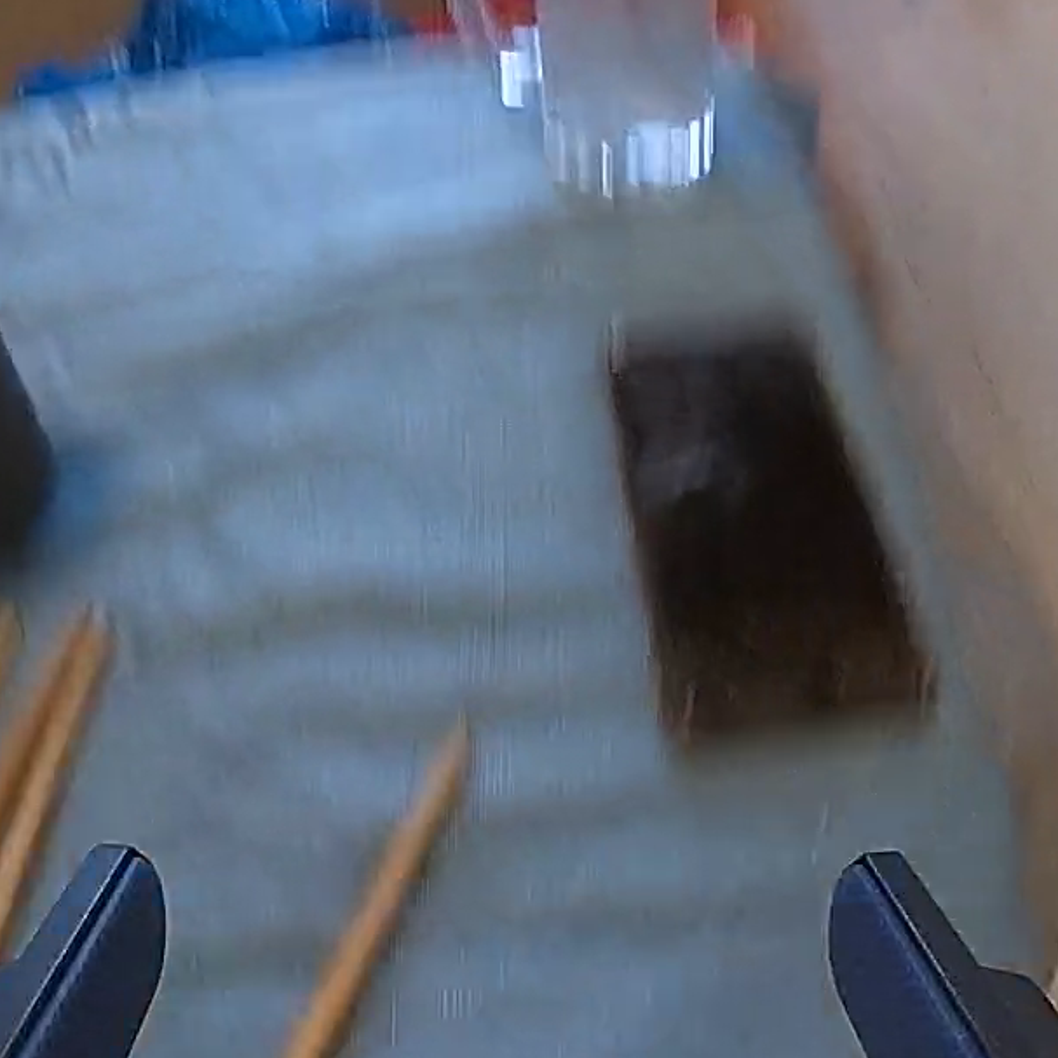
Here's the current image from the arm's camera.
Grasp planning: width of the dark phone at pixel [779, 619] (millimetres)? 73 mm, roughly.
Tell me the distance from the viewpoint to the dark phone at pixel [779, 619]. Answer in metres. It's 0.299 m away.
